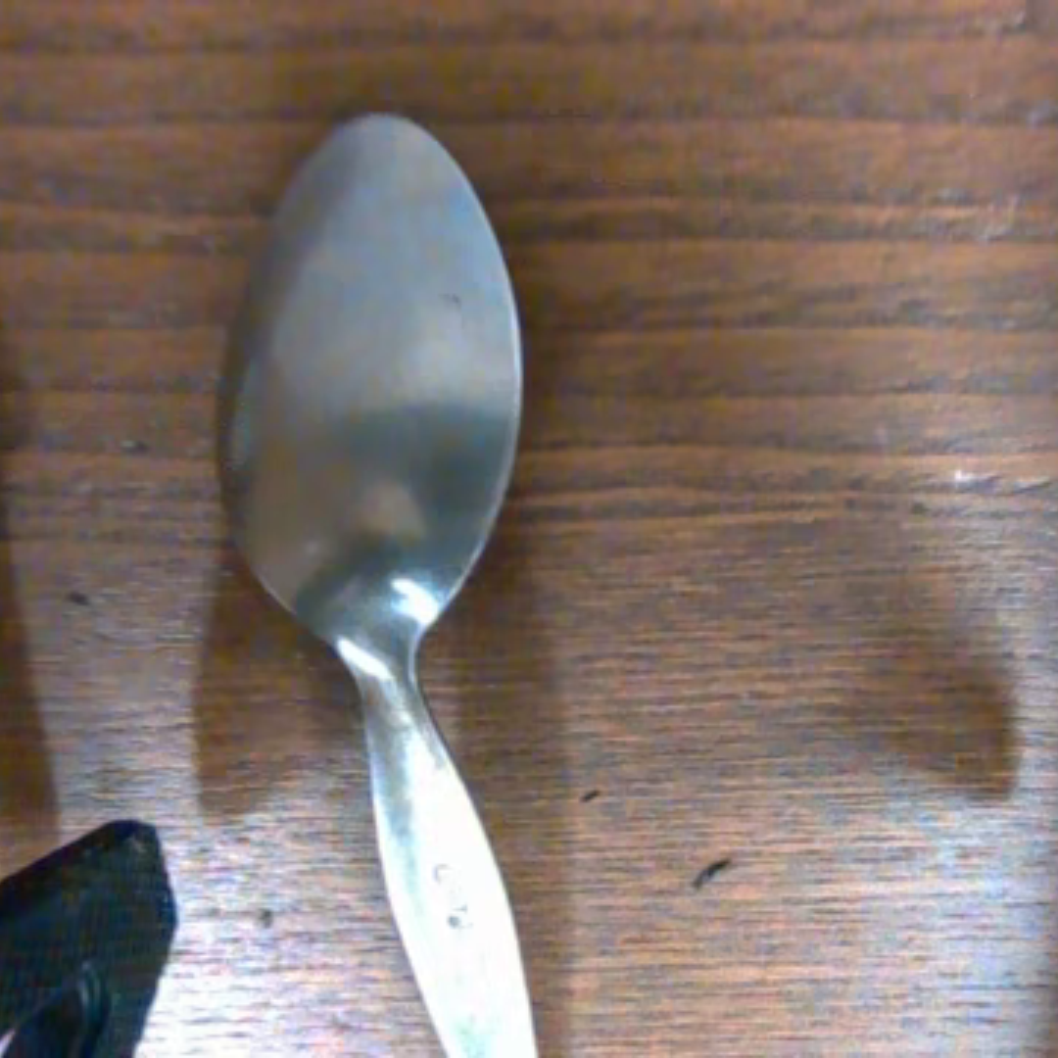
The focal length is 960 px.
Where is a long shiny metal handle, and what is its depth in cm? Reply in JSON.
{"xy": [454, 912], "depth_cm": 9.6}
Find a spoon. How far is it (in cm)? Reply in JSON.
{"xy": [374, 380], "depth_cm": 8.4}
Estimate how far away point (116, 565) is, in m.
0.10
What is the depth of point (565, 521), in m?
0.09
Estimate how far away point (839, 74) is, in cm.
8.3
